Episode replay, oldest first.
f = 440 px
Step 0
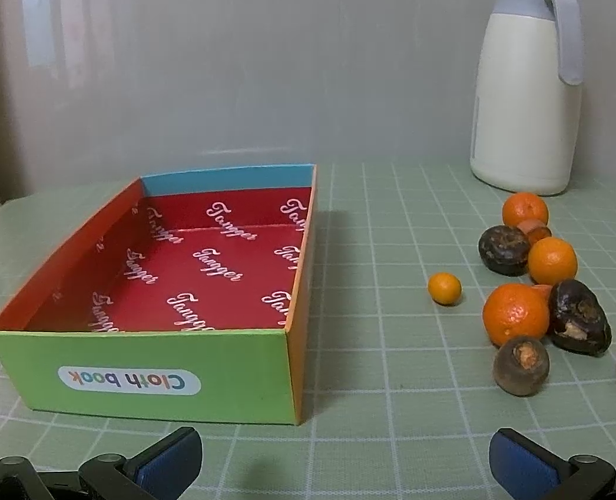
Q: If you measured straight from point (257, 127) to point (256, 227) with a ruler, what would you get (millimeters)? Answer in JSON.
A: {"value_mm": 238}
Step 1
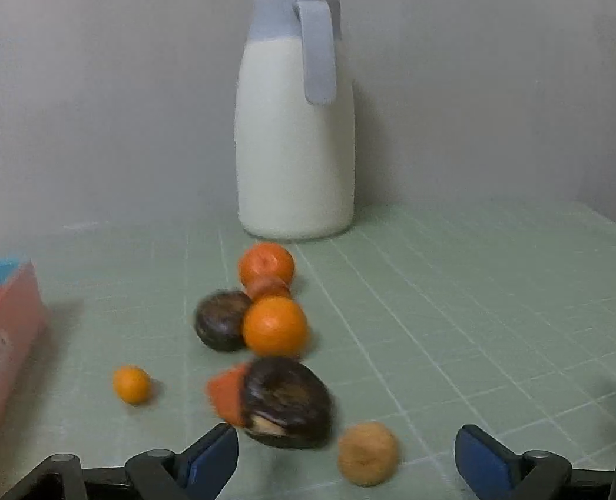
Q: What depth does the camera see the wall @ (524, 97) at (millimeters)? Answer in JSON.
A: {"value_mm": 561}
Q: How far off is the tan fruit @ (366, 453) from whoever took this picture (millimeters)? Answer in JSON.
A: {"value_mm": 155}
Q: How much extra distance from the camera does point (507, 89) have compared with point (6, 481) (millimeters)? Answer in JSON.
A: {"value_mm": 396}
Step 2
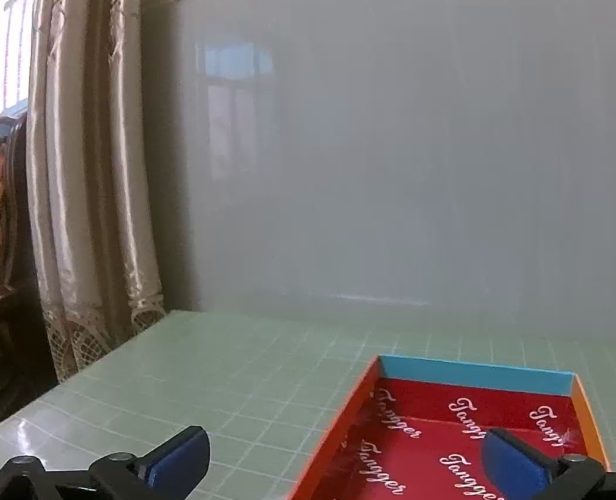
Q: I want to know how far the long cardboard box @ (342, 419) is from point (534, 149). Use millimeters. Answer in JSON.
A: {"value_mm": 389}
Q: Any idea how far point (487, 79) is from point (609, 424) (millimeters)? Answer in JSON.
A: {"value_mm": 397}
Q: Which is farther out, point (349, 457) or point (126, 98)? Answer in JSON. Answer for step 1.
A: {"value": "point (126, 98)"}
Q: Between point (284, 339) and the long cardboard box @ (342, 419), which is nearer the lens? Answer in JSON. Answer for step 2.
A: {"value": "long cardboard box @ (342, 419)"}
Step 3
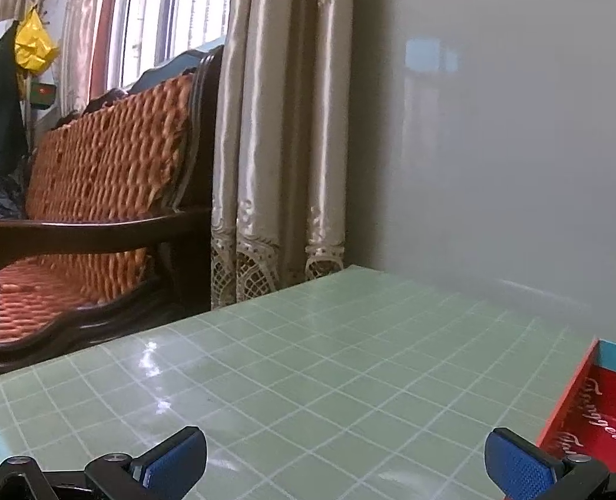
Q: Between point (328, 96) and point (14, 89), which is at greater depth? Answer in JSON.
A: {"value": "point (14, 89)"}
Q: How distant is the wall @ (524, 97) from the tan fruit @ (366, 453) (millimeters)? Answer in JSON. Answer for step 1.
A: {"value_mm": 588}
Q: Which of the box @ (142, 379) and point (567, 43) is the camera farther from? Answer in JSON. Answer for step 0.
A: {"value": "point (567, 43)"}
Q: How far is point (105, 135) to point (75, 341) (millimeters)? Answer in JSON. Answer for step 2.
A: {"value_mm": 317}
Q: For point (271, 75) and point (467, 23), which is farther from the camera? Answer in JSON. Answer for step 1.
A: {"value": "point (467, 23)"}
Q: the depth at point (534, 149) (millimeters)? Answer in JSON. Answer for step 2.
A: {"value_mm": 457}
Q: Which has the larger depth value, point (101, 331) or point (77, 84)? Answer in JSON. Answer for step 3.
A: {"value": "point (77, 84)"}
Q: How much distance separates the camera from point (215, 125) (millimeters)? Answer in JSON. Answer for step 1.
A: {"value_mm": 500}
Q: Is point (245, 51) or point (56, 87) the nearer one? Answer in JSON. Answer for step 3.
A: {"value": "point (245, 51)"}
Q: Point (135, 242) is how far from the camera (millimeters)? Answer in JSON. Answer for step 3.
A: {"value_mm": 636}
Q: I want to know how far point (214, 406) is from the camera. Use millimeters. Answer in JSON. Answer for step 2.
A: {"value_mm": 369}
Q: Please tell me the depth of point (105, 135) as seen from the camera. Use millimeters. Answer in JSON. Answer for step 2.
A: {"value_mm": 618}
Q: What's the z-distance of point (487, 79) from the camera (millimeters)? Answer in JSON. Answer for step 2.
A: {"value_mm": 465}
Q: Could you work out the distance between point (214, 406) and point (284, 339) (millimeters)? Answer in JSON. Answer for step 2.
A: {"value_mm": 159}
